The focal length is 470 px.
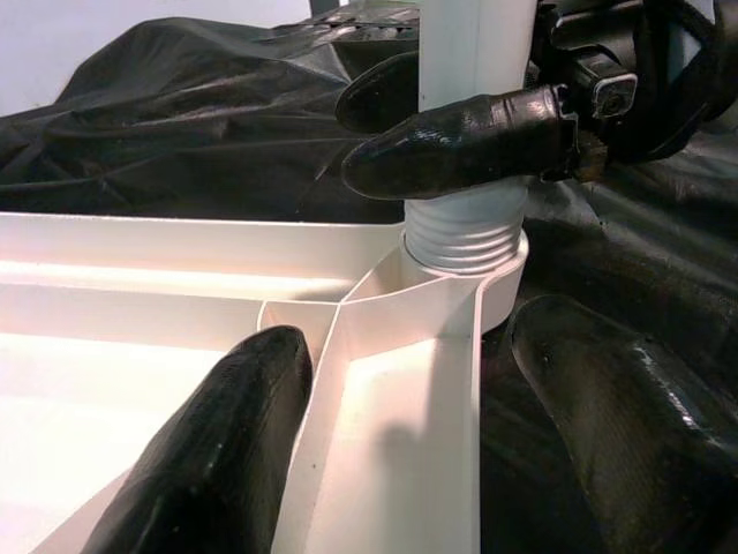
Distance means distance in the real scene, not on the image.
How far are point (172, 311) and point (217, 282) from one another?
3.7 centimetres

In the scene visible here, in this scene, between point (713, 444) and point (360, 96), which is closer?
point (713, 444)

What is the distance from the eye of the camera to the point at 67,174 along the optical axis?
0.30 metres

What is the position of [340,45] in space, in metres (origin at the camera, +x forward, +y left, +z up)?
(0.463, 0.035, 0.233)

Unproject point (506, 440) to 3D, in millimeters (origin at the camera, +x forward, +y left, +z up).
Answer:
(160, -45, -55)

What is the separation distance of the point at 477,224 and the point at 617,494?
4.52 inches

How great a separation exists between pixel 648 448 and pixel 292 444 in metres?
0.06

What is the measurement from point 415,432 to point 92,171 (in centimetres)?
27.3

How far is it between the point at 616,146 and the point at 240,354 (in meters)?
0.15

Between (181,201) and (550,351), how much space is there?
244mm

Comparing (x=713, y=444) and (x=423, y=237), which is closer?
(x=713, y=444)

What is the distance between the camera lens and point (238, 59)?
1.431 feet

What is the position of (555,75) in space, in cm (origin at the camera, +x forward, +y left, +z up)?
(15.1, -5.8, 6.6)

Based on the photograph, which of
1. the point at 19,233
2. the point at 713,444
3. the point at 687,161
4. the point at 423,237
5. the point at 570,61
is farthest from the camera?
the point at 687,161

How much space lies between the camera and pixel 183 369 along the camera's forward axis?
0.19 metres

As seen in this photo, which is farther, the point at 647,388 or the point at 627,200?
the point at 627,200

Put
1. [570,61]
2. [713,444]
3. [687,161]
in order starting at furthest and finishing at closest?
[687,161]
[570,61]
[713,444]

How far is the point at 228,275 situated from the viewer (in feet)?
0.74

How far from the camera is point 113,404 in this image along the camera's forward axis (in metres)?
0.18

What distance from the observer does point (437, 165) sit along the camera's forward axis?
0.14 m

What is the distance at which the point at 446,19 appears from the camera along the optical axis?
14.0cm

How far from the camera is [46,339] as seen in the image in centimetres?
20.4

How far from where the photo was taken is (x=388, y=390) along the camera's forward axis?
0.17 m
